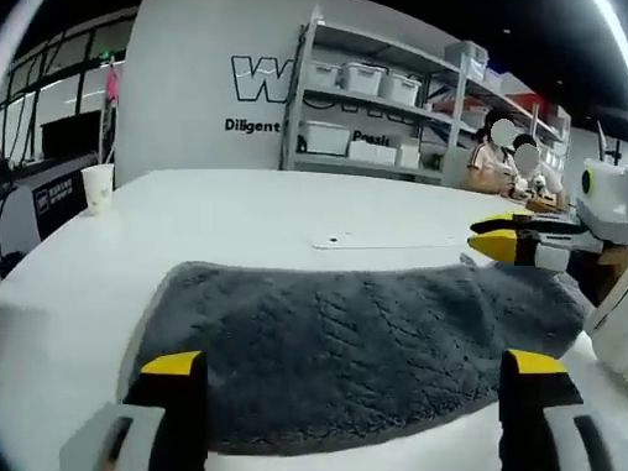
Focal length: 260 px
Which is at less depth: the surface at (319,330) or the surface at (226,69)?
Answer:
The surface at (319,330)
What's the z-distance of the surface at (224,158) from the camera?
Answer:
7.7 ft
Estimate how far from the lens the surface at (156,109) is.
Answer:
6.3 ft
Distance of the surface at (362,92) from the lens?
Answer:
6.0 ft
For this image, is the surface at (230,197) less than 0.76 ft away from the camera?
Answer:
Nope
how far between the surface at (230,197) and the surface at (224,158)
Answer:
6.8 ft
